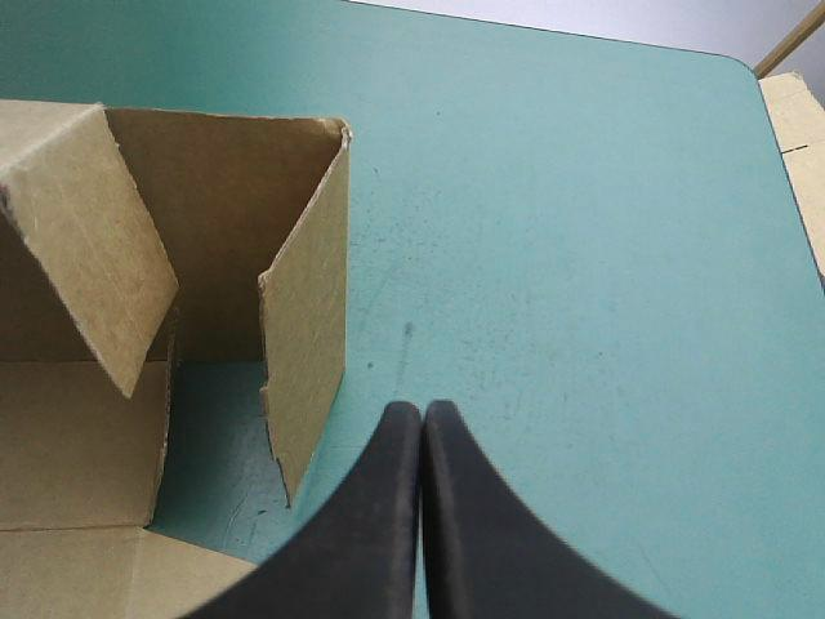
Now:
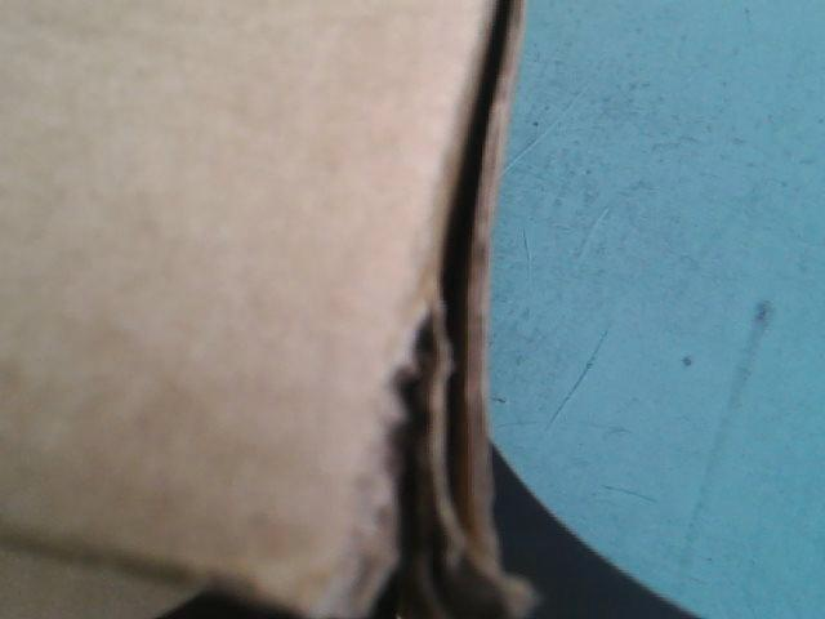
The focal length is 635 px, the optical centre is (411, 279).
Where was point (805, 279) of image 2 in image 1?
[429, 306]
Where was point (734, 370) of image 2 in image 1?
[397, 364]
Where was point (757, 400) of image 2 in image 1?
[412, 376]
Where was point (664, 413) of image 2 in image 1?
[361, 396]
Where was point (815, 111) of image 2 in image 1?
[421, 216]
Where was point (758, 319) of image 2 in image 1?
[406, 333]
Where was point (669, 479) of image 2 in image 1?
[369, 431]
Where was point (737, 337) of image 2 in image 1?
[396, 345]
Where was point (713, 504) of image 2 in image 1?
hidden
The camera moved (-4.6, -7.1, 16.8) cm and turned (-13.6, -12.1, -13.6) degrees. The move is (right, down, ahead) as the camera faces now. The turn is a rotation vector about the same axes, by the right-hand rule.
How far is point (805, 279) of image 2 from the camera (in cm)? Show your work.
Match in image 1: (429, 306)
Lens distortion: small
Without the rotation = (429, 306) rotated by (13.6, 12.1, 13.6) degrees = (578, 173)
Parallax in x = 578 - 805 = -227 px
Pixels from centre = 578 - 411 = 167 px
Depth = (focal length * move right - pixels from centre * move ahead) / parallax = (635 * (-4.6) - 167 * 16.8) / (-227) = (-2921 - 2805.6) / (-227) = -5726.6 / (-227) = 25.2 cm
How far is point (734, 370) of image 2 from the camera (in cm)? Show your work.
Match in image 1: (397, 364)
Lens distortion: small
Without the rotation = (397, 364) rotated by (13.6, 12.1, 13.6) degrees = (530, 224)
Parallax in x = 530 - 734 = -204 px
Pixels from centre = 530 - 411 = 119 px
Depth = (focal length * move right - pixels from centre * move ahead) / parallax = (635 * (-4.6) - 119 * 16.8) / (-204) = (-2921 - 1999.2) / (-204) = -4920.2 / (-204) = 24.1 cm
